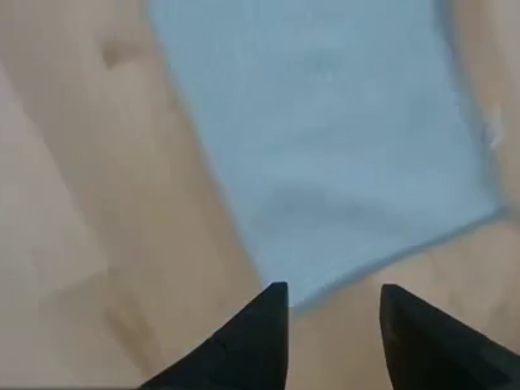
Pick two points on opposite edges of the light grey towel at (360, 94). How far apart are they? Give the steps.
Actual size ~ 16.8 cm
Edge pixels: (209, 160), (454, 54)
Apparent size = sqrt((454 - 209)**2 + (160 - 54)**2) = 267 px
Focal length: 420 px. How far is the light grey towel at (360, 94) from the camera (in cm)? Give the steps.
Distance = focal length * actual size / apparent size = 420 * 16.8 / 267 = 26.4 cm
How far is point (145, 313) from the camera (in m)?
0.242
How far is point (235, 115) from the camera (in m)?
0.235
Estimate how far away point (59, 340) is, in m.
0.233
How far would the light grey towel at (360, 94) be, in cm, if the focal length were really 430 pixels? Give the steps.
Distance = focal length * actual size / apparent size = 430 * 16.8 / 267 = 27.1 cm
